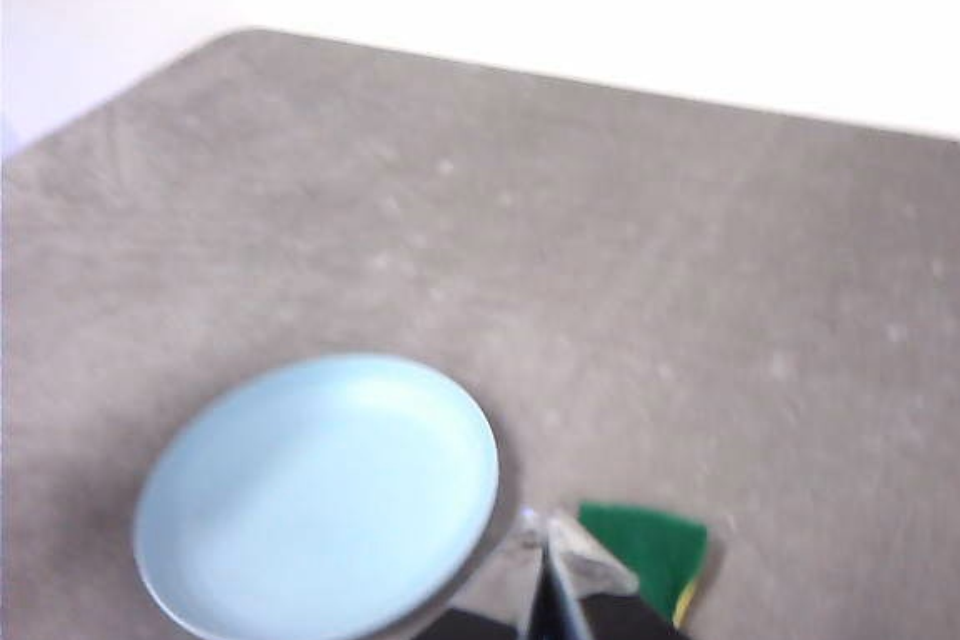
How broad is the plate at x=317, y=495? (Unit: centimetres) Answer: In reality, the plate at x=317, y=495 is 20 centimetres wide.
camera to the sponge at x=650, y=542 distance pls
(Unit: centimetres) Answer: The range from the camera to the sponge at x=650, y=542 is 38 centimetres.
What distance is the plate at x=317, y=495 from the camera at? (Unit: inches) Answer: In this image, the depth of the plate at x=317, y=495 is roughly 17 inches.
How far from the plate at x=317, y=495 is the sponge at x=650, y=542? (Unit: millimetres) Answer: The distance from the sponge at x=650, y=542 to the plate at x=317, y=495 is 198 millimetres.
